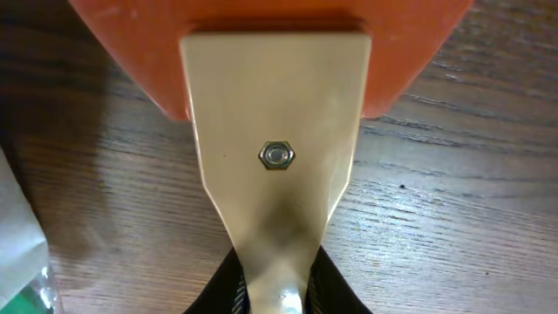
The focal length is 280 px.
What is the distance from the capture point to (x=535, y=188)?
9.0cm

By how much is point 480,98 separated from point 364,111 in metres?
0.039

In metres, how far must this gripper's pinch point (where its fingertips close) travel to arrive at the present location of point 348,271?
0.030

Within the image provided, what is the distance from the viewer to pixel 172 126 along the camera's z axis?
2.94 inches

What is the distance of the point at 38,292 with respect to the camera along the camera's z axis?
86mm

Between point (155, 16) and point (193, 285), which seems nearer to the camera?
point (155, 16)

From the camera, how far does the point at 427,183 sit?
87 millimetres

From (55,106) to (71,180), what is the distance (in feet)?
0.073

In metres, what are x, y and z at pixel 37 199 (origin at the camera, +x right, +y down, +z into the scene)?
(-0.072, 0.012, 0.084)

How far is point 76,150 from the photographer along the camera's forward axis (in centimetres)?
7.7

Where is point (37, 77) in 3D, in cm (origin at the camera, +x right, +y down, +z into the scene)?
(-5.8, -1.9, 6.7)

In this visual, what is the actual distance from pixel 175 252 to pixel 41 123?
5.4cm

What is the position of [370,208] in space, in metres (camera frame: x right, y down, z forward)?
(0.029, 0.016, 0.091)

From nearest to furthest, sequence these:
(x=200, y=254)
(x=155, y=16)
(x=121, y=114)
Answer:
(x=155, y=16) → (x=121, y=114) → (x=200, y=254)

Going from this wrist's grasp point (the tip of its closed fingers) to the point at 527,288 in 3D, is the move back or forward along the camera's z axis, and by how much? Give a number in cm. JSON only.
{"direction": "forward", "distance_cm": 2.0}

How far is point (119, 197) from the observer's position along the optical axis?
85 millimetres

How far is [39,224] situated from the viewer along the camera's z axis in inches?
3.47

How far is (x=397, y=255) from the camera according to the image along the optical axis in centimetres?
10.2

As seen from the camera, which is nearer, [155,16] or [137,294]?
[155,16]

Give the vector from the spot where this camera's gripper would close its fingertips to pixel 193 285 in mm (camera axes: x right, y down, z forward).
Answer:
(-31, 14, 10)

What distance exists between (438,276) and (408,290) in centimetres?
1.3

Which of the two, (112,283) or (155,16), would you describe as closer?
(155,16)

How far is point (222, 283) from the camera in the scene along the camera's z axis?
0.066 meters

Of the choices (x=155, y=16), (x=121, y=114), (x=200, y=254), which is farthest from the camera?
(x=200, y=254)

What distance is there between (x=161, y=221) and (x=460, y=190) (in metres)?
0.096

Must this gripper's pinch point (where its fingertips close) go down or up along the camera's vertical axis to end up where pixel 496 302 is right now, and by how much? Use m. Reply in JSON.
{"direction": "down", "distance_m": 0.027}

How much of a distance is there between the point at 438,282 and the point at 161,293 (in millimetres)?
108
